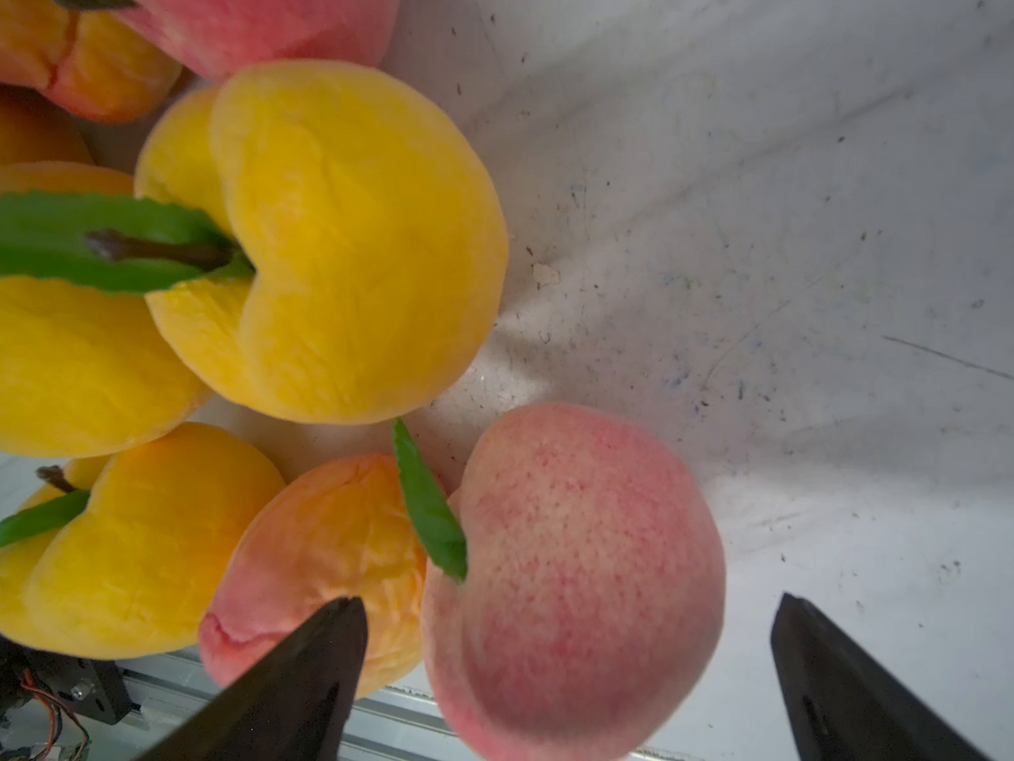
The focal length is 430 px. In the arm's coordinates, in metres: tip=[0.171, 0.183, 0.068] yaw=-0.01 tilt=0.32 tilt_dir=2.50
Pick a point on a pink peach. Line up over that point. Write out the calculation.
Pink peach: at (591, 524)
Going straight down, the gripper lands at: (573, 622)
Offset right in the image ≈ 0.005 m
Offset up in the image ≈ 0.027 m
Image right, in the arm's axes = (cos(yaw), sin(yaw)) = (cos(-0.01), sin(-0.01)) = (1.000, -0.010)
Image up, in the arm's axes = (-sin(yaw), cos(yaw)) = (0.010, 1.000)
Move = offset right · image right + offset up · image up = 0.005 · (1.000, -0.010) + 0.027 · (0.010, 1.000) = (0.005, 0.027) m
New position = tip + move = (0.171, 0.183) + (0.005, 0.027) = (0.176, 0.210) m
Distance to move = √(0.005² + 0.027²) = 0.027 m
Lined up already (within 0.02 m)? 0.027 ≥ 0.02, so no
